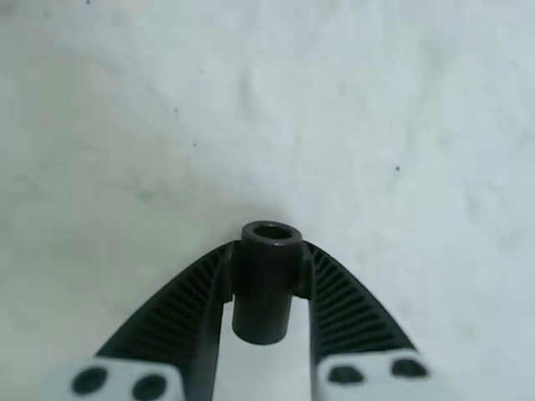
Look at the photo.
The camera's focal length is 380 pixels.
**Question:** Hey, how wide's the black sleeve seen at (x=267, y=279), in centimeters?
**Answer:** approx. 2.1 centimeters

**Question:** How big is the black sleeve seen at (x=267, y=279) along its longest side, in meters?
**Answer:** approx. 0.039 meters

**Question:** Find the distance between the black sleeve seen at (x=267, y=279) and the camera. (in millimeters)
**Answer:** approx. 111 millimeters

